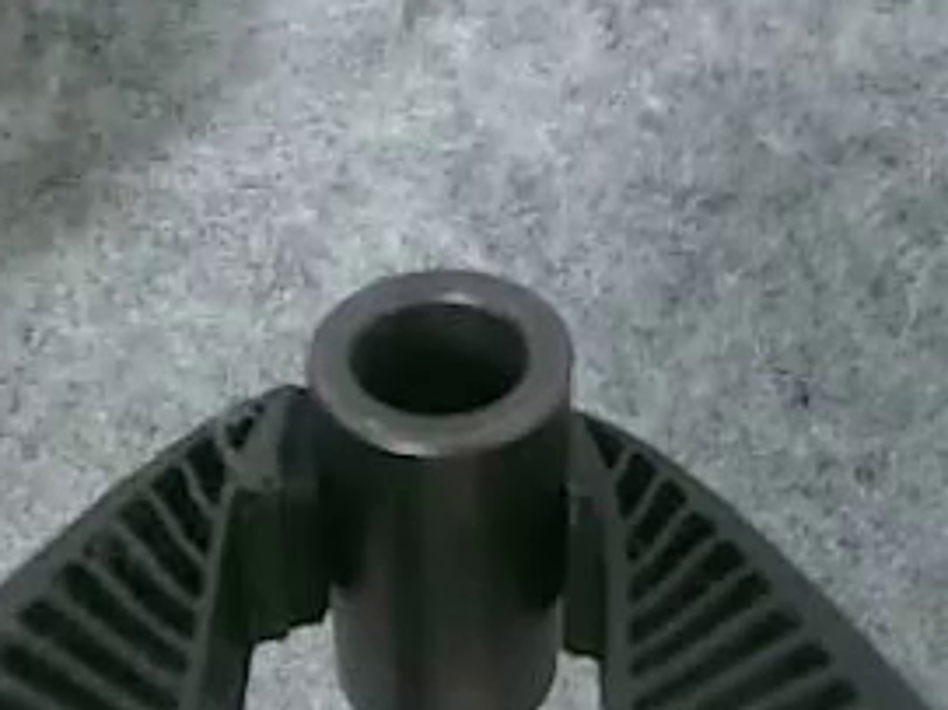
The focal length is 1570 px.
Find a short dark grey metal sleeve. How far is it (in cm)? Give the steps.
Pixel: (442, 365)
Edge pixels: (323, 510), (564, 510)
Size in the image = 564 − 323 = 241 px
True size ≈ 1.8 cm
Depth = focal length × true size ÷ size in the image = 1570 × 1.8 ÷ 241 = 11.7 cm
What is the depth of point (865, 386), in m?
0.22
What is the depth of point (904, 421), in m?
0.22
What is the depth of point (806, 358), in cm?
22.4
